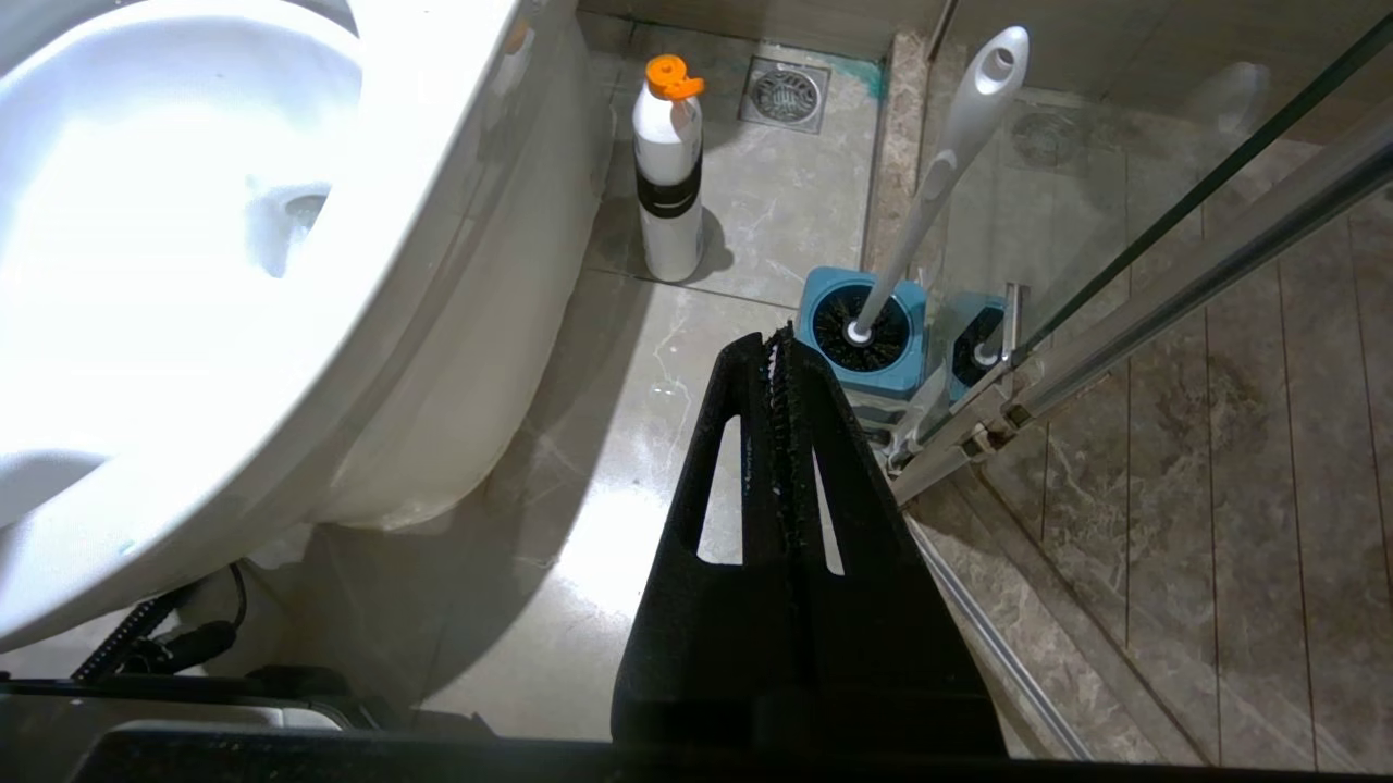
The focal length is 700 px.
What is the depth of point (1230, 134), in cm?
22.8
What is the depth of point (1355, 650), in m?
0.635
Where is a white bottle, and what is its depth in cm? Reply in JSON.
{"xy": [665, 110], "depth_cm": 53.7}
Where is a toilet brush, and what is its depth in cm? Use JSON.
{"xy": [877, 346], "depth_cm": 56.1}
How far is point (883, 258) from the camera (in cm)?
72.3
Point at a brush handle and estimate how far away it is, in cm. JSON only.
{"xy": [994, 77], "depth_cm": 31.8}
